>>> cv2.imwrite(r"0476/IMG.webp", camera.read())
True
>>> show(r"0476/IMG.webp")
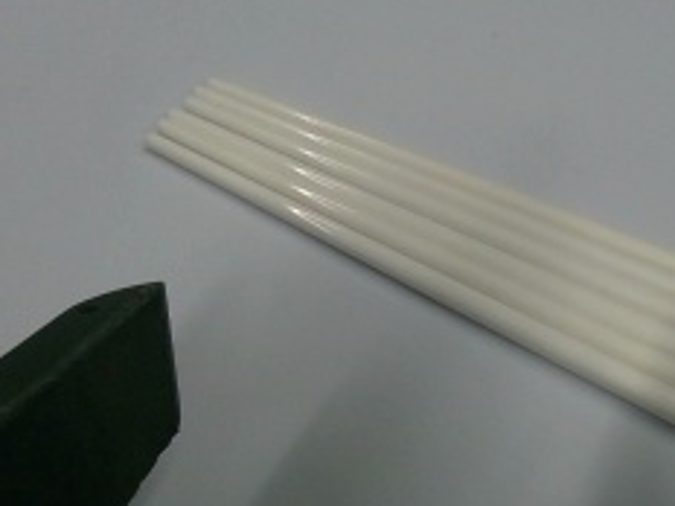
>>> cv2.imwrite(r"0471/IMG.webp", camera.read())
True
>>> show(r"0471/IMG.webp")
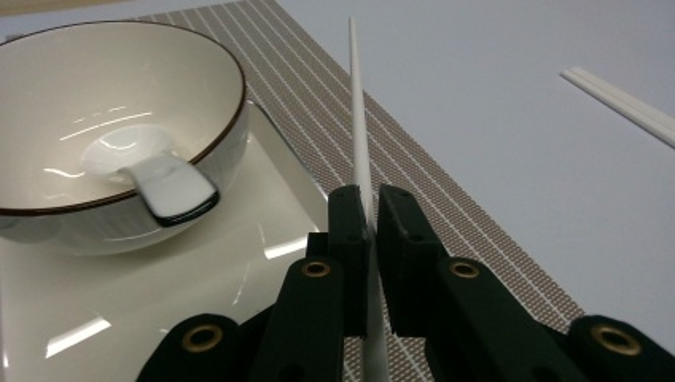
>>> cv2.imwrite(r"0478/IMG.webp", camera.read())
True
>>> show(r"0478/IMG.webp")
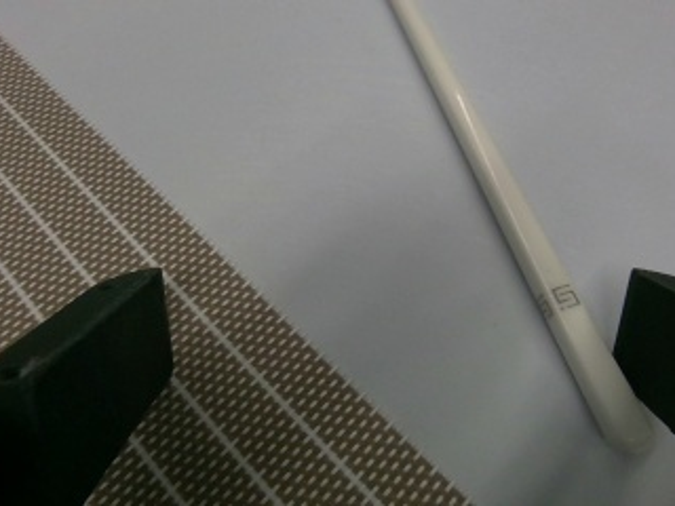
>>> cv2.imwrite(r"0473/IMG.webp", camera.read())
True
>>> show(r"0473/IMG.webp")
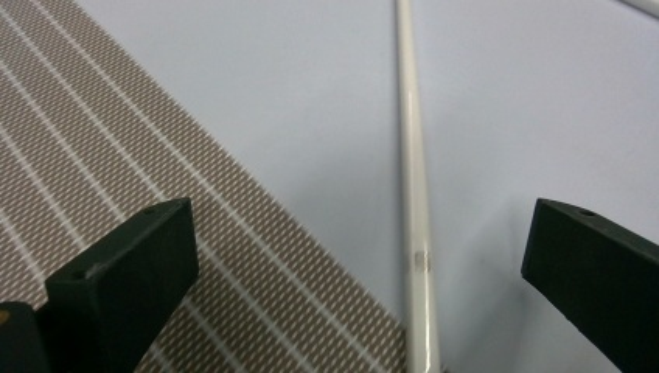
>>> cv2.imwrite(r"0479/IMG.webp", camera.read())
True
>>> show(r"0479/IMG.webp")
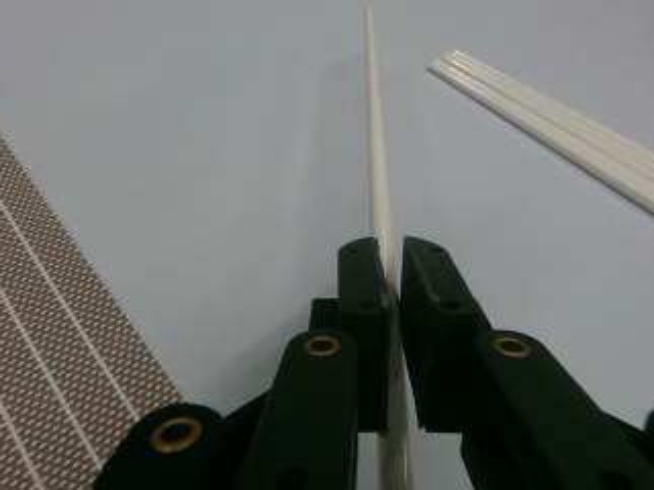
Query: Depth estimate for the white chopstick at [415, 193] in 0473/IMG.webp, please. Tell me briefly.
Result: Close to 112 mm.
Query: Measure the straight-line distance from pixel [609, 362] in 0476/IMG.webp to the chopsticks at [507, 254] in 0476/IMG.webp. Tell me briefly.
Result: 32 mm or so.
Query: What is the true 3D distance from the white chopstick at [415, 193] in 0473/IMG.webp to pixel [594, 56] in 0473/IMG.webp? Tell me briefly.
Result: 106 mm
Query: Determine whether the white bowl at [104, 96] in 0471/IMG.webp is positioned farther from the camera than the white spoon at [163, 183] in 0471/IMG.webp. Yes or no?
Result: Yes.
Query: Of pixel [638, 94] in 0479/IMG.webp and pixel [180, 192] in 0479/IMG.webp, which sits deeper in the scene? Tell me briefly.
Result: Pixel [638, 94] in 0479/IMG.webp.
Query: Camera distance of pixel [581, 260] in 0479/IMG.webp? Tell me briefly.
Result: Somewhere near 159 mm.
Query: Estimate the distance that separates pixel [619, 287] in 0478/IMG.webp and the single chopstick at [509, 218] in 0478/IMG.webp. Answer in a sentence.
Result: They're about 29 mm apart.
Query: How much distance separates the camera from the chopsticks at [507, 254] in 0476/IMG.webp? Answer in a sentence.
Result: The camera is 138 mm from the chopsticks at [507, 254] in 0476/IMG.webp.
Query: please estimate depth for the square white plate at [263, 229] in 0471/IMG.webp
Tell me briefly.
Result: Estimated at 178 mm.
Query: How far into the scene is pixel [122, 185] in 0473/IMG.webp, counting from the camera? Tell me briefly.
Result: 109 mm, roughly.
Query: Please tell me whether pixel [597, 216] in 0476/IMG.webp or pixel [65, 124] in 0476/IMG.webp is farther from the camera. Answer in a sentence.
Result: Pixel [65, 124] in 0476/IMG.webp is further away.
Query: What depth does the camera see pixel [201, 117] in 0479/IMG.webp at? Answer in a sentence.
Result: It's about 198 mm away.
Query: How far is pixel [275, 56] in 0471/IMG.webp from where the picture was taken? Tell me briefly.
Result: About 282 mm.
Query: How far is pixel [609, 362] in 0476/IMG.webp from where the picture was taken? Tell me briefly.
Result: 122 mm or so.
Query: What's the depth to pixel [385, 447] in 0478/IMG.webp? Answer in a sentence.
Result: The depth is 90 mm.
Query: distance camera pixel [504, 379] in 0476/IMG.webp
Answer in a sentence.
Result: The depth is 125 mm.
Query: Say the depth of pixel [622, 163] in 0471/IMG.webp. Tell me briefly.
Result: Roughly 240 mm.
